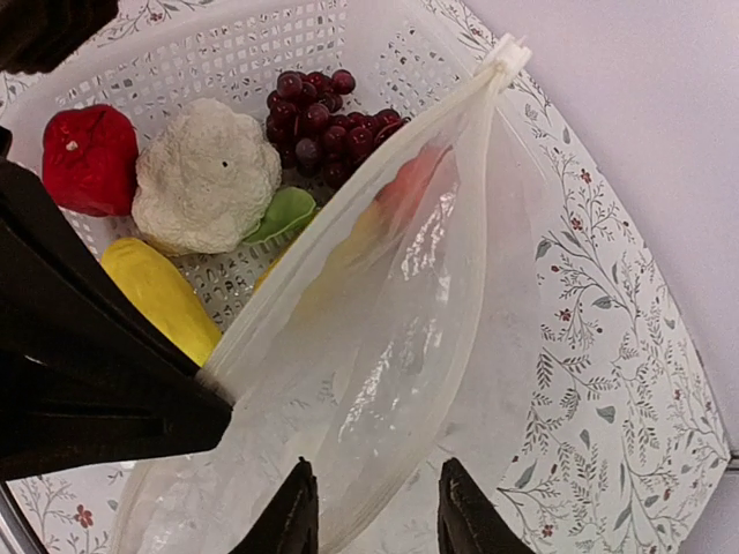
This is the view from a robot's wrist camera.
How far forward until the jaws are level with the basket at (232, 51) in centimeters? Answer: Looks like 25.4 centimeters.
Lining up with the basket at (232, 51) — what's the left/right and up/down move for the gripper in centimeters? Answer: Adjust 11.1 centimeters left and 13.5 centimeters up.
